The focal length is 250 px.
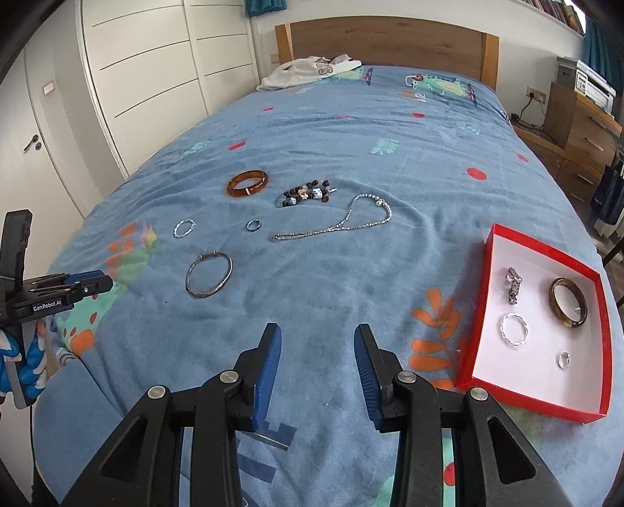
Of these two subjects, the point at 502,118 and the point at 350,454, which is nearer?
the point at 350,454

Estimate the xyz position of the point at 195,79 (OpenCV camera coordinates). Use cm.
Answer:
(-74.2, -111.4, 114.2)

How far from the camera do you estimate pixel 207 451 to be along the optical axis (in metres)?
0.04

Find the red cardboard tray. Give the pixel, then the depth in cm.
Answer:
[488,274], 20.8 cm

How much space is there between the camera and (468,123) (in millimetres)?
626

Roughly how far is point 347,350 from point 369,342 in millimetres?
119

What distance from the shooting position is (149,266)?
0.32m

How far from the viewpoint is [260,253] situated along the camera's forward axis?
301mm

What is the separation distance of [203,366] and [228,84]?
189.6 centimetres

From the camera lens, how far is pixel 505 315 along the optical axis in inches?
7.87

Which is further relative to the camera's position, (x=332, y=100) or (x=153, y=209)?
(x=332, y=100)

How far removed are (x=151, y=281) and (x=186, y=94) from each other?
1.42m

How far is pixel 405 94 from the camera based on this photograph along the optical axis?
0.88 metres

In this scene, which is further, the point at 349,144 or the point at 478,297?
the point at 349,144

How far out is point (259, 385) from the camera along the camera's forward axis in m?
0.07

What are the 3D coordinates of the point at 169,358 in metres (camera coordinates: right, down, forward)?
(-0.158, 0.113, 0.221)

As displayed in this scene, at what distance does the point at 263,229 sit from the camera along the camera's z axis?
329 mm

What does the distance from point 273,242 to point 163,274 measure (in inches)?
6.78
